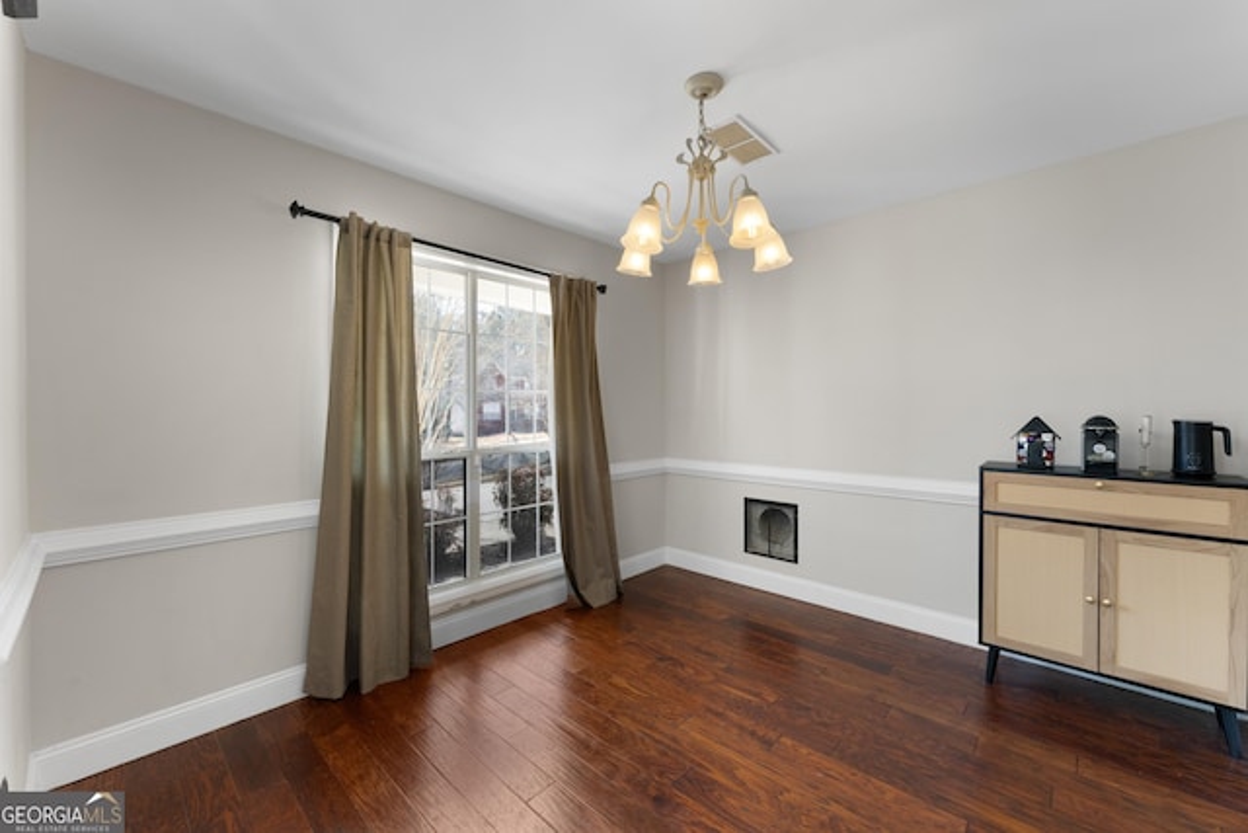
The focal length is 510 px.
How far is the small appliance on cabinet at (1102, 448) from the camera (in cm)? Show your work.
Edge pixels: (1100, 415), (1100, 474)
Physical size ~ 27.3 cm
Apparent size = 474 - 415 = 59 px
Depth = focal length * physical size / apparent size = 510 * 27.3 / 59 = 236.0 cm
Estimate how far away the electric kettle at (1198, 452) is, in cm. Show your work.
Edge pixels: (1172, 449), (1232, 449)
Physical size ~ 25.0 cm
Apparent size = 1232 - 1172 = 60 px
Depth = focal length * physical size / apparent size = 510 * 25.0 / 60 = 212.5 cm
